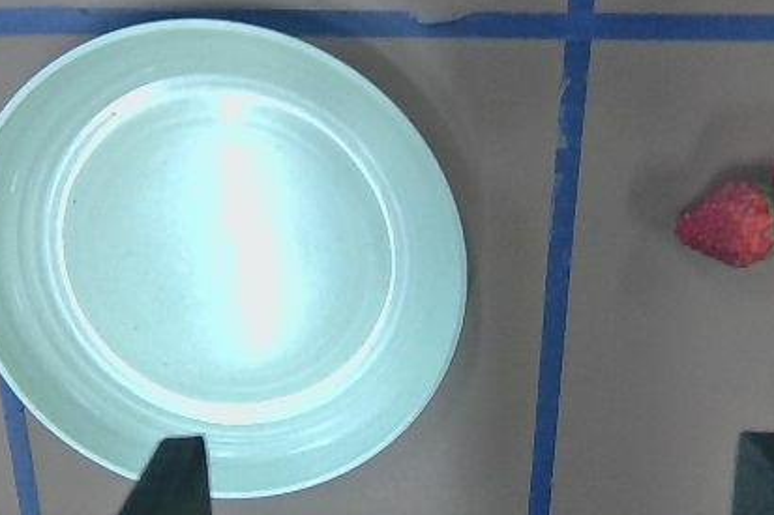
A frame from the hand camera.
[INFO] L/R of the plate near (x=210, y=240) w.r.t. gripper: left
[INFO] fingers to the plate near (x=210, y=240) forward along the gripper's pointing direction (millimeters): 196
